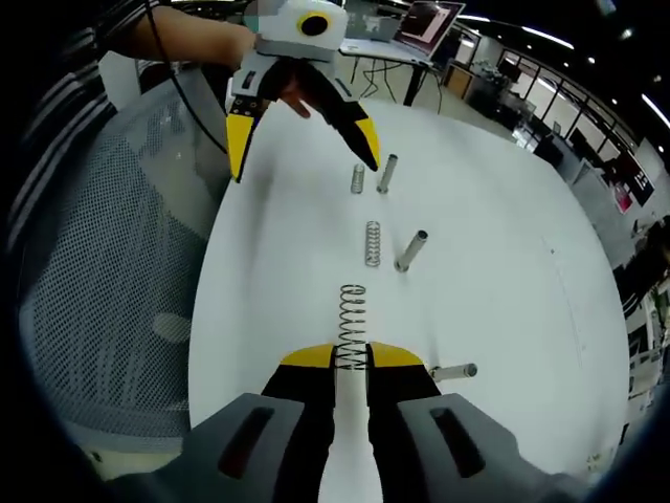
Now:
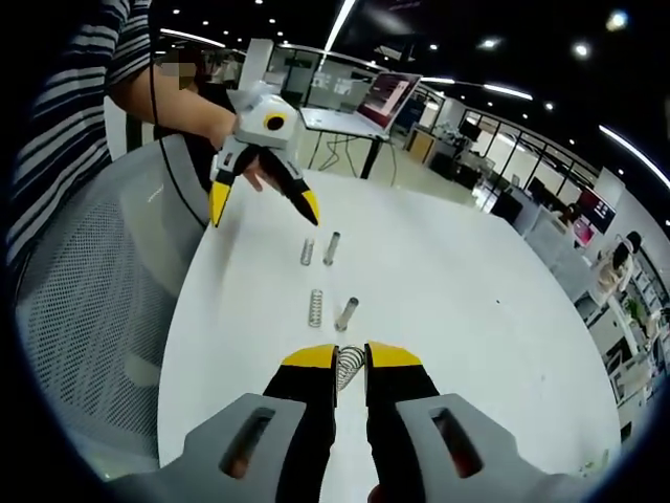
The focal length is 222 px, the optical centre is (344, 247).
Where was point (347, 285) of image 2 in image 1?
[405, 217]
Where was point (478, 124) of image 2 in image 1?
[518, 65]
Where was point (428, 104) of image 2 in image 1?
[463, 41]
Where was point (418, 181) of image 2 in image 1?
[461, 116]
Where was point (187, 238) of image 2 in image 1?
[216, 176]
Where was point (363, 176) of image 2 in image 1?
[407, 105]
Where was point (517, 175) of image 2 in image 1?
[558, 123]
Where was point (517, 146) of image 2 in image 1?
[558, 93]
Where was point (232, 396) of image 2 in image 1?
[276, 358]
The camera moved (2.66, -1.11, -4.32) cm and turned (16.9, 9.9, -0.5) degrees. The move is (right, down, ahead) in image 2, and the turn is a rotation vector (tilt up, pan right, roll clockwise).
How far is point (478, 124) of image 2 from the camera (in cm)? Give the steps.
In image 1: (518, 65)
Lens distortion: too large to triangulate
Estimated depth: about 466.9 cm
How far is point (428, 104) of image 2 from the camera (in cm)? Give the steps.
In image 1: (463, 41)
Lens distortion: too large to triangulate
Estimated depth: about 491.2 cm
